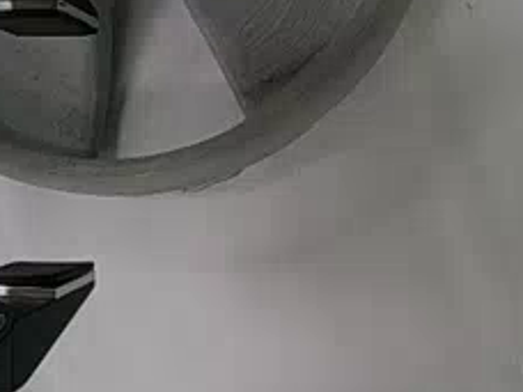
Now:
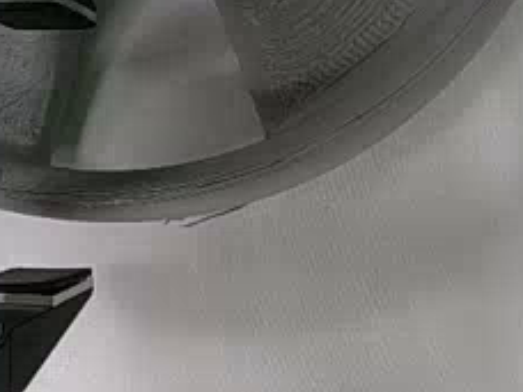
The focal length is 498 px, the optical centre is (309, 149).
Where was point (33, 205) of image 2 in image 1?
[87, 185]
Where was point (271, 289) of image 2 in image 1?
[264, 236]
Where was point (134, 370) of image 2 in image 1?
[171, 306]
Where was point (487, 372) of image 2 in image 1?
[431, 281]
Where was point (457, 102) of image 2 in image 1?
[388, 81]
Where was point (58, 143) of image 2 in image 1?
[100, 146]
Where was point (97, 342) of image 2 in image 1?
[143, 288]
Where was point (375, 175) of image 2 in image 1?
[331, 143]
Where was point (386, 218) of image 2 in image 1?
[343, 174]
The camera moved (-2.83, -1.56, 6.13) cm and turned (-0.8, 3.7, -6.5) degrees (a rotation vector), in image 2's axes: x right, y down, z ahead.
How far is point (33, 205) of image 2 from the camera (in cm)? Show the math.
Same point in image 1: (87, 185)
Lens distortion: small
Without the rotation = (87, 185) rotated by (0.8, -3.7, 6.5) degrees = (45, 151)
Parallax in y = 151 - 205 = -54 px
Pixels from centre = 151 - 149 = 2 px
Depth = (focal length × move down - pixels from centre × move ahead) / parallax = (498 × (-1.56) - 2 × 6.13) / (-54) = (-776.88 - 12.26) / (-54) = -789.14 / (-54) = 14.6 cm
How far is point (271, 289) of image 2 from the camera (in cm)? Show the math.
Same point in image 1: (264, 236)
Lens distortion: small
Without the rotation = (264, 236) rotated by (0.8, -3.7, 6.5) degrees = (222, 222)
Parallax in y = 222 - 289 = -67 px
Pixels from centre = 222 - 149 = 73 px
Depth = (focal length × move down - pixels from centre × move ahead) / parallax = (498 × (-1.56) - 73 × 6.13) / (-67) = (-776.88 - 447.49) / (-67) = -1224.37 / (-67) = 18.3 cm
